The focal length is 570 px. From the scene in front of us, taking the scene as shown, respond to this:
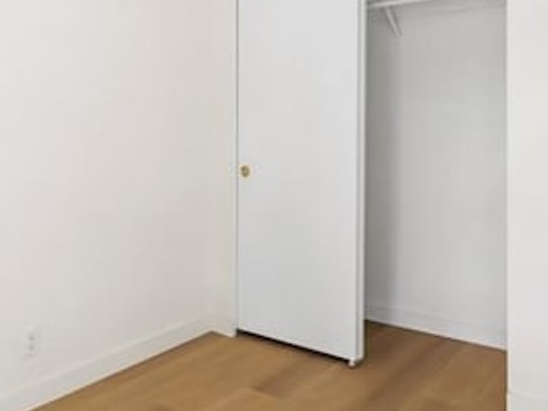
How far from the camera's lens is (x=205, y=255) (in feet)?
11.6

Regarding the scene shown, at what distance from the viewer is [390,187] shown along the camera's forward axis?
3.70 meters

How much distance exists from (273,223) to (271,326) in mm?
603

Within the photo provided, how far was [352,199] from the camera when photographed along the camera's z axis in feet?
9.78

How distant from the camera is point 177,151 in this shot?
3.25 m

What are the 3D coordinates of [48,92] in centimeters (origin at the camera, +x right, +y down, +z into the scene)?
(-103, -53, 255)

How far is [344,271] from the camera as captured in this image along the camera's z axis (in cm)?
306

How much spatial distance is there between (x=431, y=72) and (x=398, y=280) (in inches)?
52.6

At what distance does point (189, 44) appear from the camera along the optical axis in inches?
128

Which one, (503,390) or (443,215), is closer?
(503,390)

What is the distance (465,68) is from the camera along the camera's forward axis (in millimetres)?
3292

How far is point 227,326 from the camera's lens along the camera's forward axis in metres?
3.54

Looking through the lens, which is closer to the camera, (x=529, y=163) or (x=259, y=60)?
(x=529, y=163)

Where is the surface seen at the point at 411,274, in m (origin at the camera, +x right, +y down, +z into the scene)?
(0.87, 0.42, 3.64)

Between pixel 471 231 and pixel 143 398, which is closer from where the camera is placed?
pixel 143 398

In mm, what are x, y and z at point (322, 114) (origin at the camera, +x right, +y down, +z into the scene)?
(263, -505, 3027)

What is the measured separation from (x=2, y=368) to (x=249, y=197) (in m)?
1.52

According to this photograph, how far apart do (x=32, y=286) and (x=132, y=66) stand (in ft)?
3.89

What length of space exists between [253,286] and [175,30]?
156 cm

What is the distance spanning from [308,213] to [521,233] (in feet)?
3.68

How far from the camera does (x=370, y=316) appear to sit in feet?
12.7
